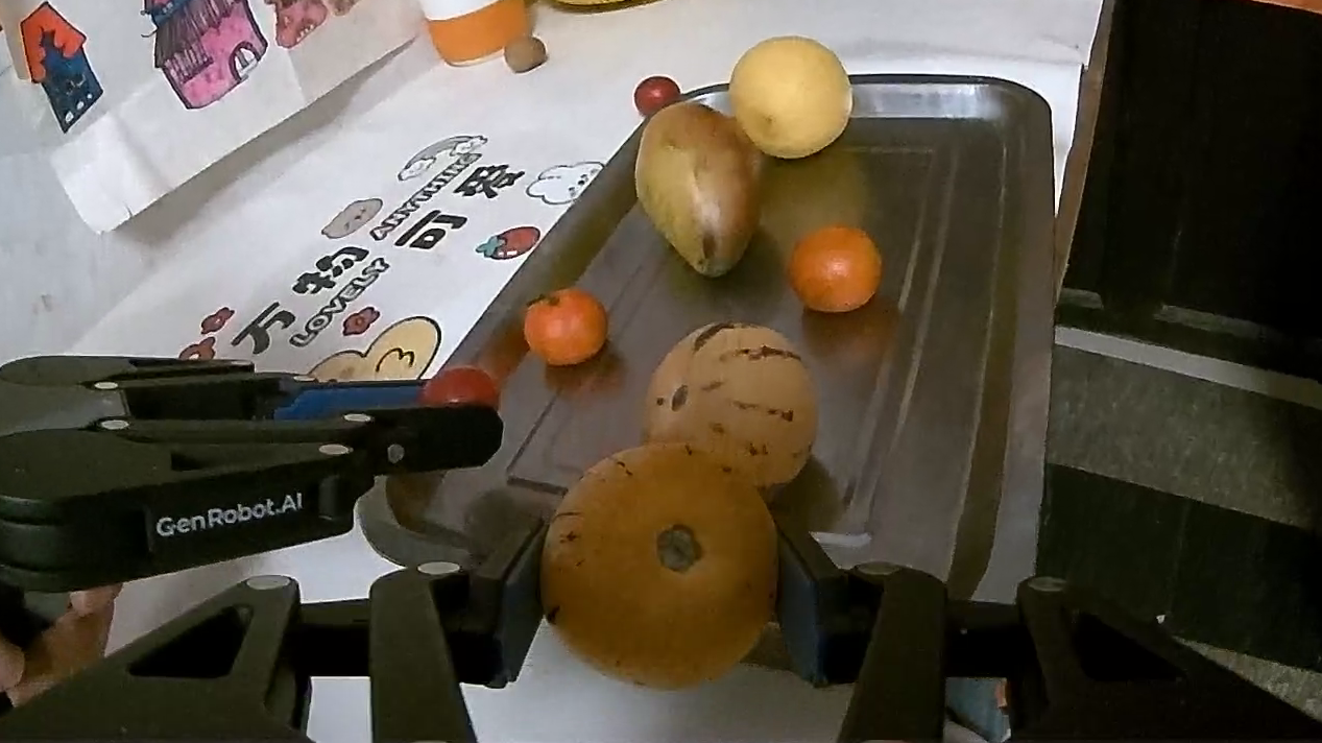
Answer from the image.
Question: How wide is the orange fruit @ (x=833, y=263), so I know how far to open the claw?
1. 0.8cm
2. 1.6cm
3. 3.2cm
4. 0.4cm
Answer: 3. 3.2cm

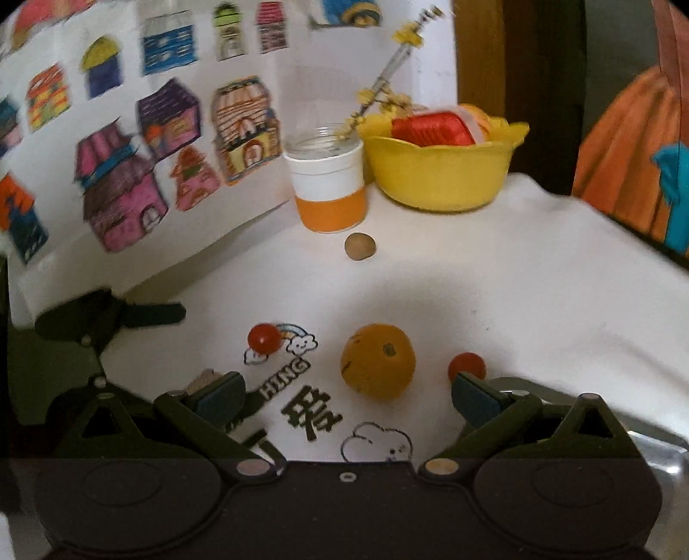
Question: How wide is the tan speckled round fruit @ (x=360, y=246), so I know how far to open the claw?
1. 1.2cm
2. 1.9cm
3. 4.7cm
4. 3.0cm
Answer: 4. 3.0cm

